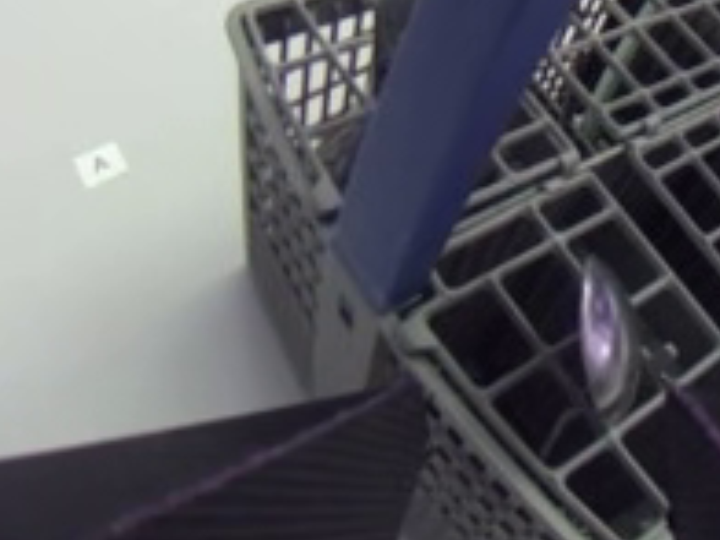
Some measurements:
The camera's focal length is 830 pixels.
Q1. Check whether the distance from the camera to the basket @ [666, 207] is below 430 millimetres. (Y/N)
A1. Y

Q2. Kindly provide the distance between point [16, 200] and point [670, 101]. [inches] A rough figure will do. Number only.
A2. 9

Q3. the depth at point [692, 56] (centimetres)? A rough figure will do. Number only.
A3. 20

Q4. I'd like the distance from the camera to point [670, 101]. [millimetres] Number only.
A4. 190

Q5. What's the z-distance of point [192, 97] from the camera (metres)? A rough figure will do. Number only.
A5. 0.32

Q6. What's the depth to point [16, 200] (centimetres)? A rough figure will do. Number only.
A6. 29

